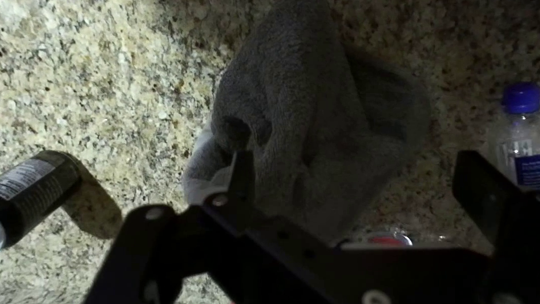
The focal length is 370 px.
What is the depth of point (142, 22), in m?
0.388
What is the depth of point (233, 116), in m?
0.321
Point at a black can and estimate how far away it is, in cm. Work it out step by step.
Position in the image: (17, 200)
Edges: (0, 174), (32, 229)
Size in the image = √((32 − 0)² + (229 − 174)²) = 64 px
True size ≈ 6.3 cm
Distance from the camera = focal length × true size / size in the image = 370 × 6.3 / 64 = 36.4 cm
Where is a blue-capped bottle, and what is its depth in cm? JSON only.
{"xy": [538, 149], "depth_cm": 34.1}
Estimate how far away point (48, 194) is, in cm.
39.4
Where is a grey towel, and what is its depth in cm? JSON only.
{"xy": [305, 99], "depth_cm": 29.5}
